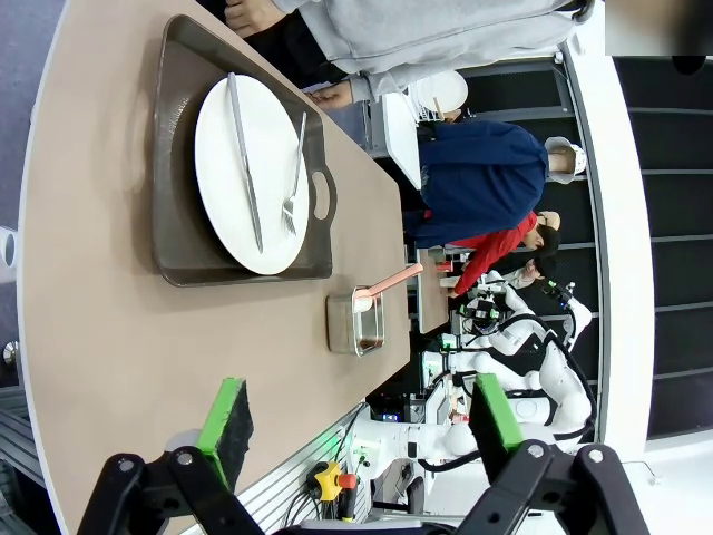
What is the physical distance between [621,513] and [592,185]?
14.432 feet

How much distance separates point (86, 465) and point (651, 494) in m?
4.016

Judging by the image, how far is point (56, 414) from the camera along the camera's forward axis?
0.755 ft

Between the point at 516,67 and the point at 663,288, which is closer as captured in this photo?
the point at 663,288

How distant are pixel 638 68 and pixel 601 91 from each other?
2.109 feet

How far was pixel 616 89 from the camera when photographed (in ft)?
11.200

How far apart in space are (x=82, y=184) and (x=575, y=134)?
183.20 inches

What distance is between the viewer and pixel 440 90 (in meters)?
1.770

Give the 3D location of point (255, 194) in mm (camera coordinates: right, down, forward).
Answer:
(-125, -99, 491)

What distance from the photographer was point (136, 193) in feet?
1.078

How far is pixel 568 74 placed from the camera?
3.719 meters

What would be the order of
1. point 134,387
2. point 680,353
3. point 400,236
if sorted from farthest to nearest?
point 680,353 → point 400,236 → point 134,387

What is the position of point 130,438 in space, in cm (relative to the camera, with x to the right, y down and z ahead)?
(-19.5, 14.4, 29.5)

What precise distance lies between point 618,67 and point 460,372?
3.811m

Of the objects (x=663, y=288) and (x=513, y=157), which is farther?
(x=663, y=288)

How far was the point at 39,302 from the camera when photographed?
0.229m

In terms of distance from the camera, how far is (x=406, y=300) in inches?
51.06

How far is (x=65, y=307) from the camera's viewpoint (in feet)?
0.825

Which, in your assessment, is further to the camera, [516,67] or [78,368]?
[516,67]

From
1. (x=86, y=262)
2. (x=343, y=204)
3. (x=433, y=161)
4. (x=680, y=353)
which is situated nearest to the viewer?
(x=86, y=262)

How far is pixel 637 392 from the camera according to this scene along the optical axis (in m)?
3.325

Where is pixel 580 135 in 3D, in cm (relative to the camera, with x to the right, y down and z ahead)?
(242.4, -148.3, 370.6)

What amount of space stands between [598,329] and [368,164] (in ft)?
12.250
